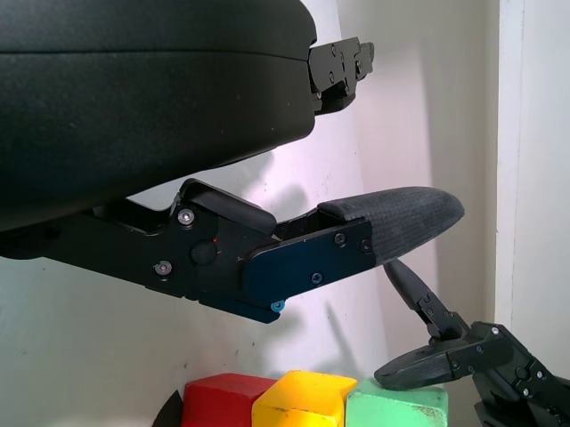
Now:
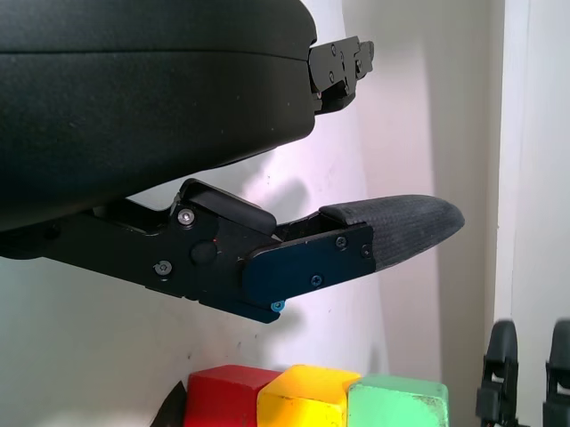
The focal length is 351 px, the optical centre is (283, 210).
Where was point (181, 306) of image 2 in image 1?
[177, 313]
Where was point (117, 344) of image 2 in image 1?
[110, 353]
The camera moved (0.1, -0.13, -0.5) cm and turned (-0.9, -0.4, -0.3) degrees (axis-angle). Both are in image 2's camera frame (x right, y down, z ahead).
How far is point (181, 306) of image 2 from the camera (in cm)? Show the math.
In image 1: (177, 313)
Lens distortion: small
Without the rotation = (177, 313) rotated by (0.9, 0.4, 0.3) degrees = (180, 306)
Shift in x = 180 - 181 = -1 px, too small to triangulate
Estimated depth ≈ 21.8 cm
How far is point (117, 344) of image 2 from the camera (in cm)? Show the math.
In image 1: (110, 353)
Lens distortion: small
Without the rotation = (110, 353) rotated by (0.9, 0.4, 0.3) degrees = (113, 345)
Shift in x = 113 - 117 = -4 px, too small to triangulate
Estimated depth ≈ 17.4 cm
